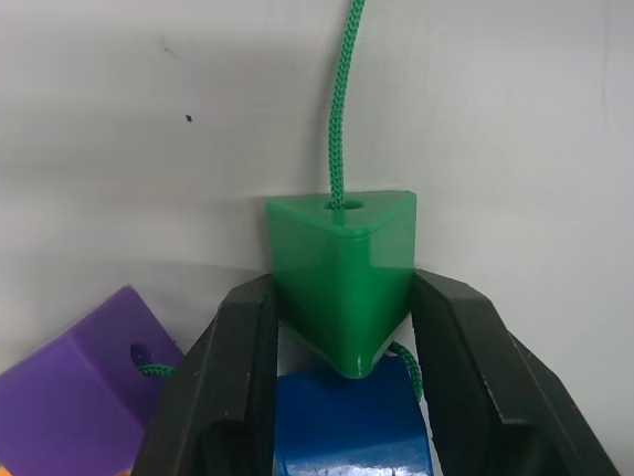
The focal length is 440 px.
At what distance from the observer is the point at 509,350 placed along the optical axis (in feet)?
0.22

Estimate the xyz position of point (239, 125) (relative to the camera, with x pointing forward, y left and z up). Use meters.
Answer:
(0.098, 0.018, 0.025)

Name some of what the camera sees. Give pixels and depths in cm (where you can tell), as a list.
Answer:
- lace (342, 92)
- purple block (69, 408): 8.3 cm
- green block (340, 258): 7.5 cm
- dark blue block (350, 445): 8.6 cm

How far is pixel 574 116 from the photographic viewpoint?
0.10m

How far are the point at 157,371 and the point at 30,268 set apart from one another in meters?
0.04

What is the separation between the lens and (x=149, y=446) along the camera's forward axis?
0.05 meters

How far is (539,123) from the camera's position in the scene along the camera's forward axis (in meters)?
0.10

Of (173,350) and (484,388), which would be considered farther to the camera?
(173,350)

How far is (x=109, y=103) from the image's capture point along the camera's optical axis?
97 mm

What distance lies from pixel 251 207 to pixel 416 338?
0.05m

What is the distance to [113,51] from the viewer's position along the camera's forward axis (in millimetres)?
95

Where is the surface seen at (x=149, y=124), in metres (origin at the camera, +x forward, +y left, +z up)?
(0.098, 0.038, 0.026)

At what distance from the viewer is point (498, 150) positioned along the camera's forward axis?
10.2 cm

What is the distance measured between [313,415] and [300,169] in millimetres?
54

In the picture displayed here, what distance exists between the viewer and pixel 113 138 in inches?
3.86
